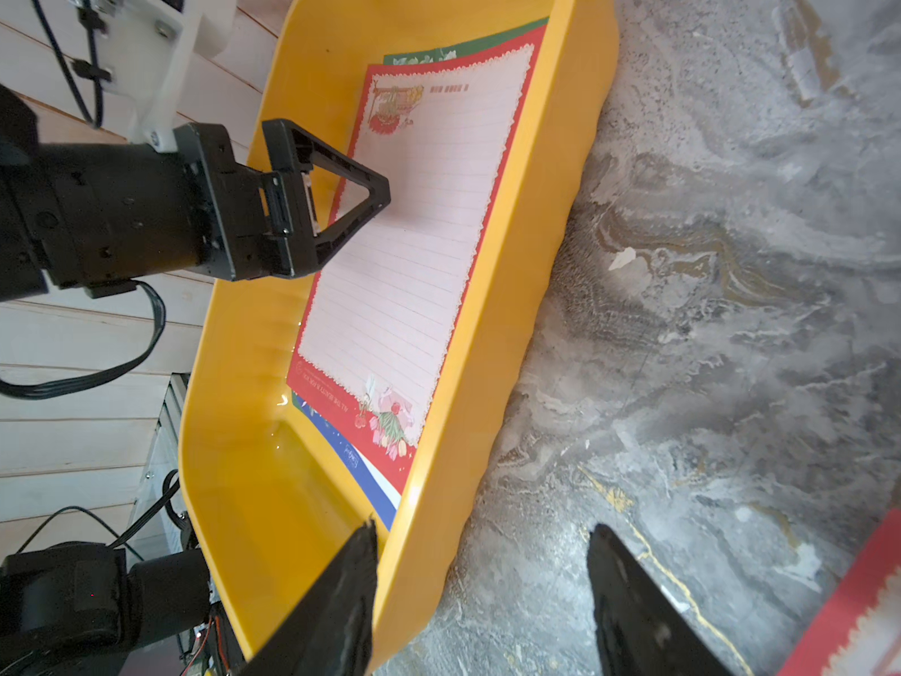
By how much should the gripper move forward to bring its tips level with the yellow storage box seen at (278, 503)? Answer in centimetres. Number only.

12.7

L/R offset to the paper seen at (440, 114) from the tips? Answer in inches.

1.2 left

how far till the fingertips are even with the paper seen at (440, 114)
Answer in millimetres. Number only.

212

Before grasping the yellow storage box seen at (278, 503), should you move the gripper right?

No

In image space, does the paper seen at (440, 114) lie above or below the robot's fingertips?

Above

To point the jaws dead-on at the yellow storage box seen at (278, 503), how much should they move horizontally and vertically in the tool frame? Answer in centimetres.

14.8 left, 13.4 down

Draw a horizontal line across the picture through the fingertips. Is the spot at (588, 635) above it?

No

